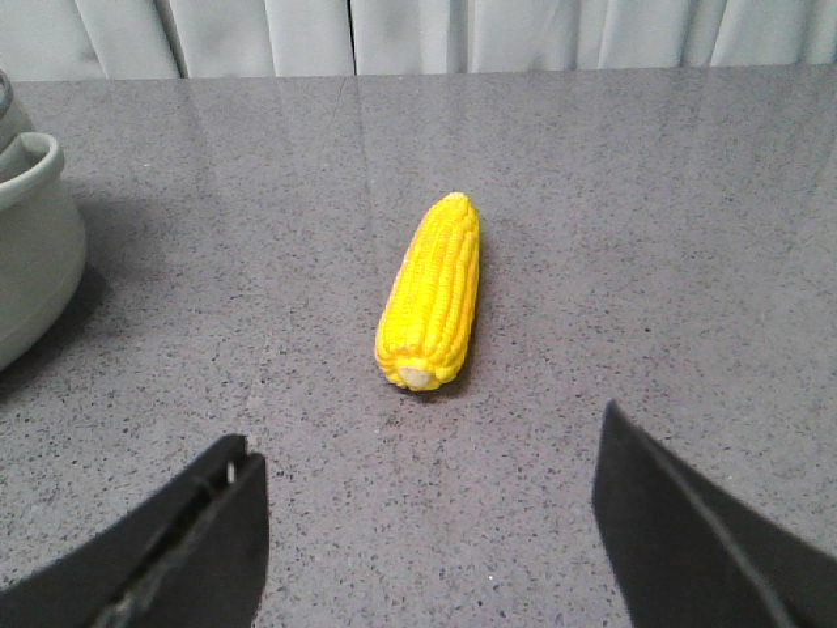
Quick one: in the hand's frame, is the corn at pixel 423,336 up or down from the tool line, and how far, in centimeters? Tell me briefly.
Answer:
It's 6.7 cm down in the gripper's frame.
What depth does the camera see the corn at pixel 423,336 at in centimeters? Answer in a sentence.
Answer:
The corn at pixel 423,336 lies at roughly 34.0 cm from the camera.
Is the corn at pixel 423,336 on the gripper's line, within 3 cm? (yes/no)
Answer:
no
